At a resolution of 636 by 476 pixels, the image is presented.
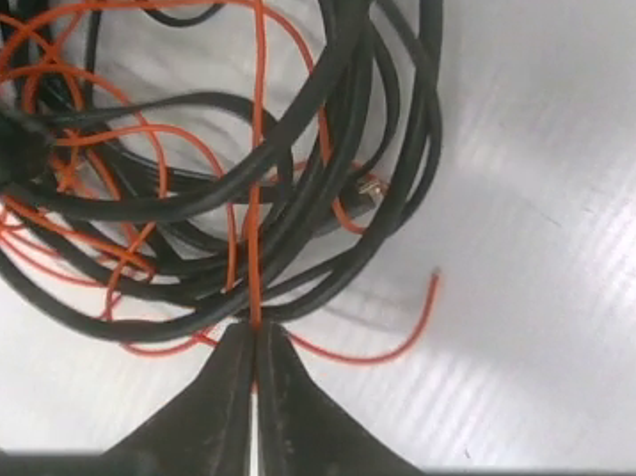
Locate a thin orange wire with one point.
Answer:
(260, 96)

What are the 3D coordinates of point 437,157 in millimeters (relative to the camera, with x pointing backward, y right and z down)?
(-180, 30, -20)

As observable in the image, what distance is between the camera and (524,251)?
183 mm

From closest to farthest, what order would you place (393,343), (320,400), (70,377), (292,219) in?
(320,400)
(292,219)
(393,343)
(70,377)

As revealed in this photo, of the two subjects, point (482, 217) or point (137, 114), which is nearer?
point (482, 217)

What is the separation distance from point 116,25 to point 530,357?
0.15 metres

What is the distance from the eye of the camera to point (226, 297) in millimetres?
184

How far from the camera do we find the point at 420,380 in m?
0.20

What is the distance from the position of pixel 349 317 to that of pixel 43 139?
0.10 metres

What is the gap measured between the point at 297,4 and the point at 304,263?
0.233 feet

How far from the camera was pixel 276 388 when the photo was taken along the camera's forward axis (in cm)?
10.4

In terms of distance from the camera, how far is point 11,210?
209mm

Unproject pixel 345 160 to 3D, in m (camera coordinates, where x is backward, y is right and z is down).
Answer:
(-0.171, 0.006, -0.019)

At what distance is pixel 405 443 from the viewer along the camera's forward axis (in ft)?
0.65

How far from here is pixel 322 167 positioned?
0.568 feet

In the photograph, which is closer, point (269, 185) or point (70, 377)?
point (269, 185)

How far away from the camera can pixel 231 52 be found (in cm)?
19.8

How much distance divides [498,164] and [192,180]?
8.6 centimetres
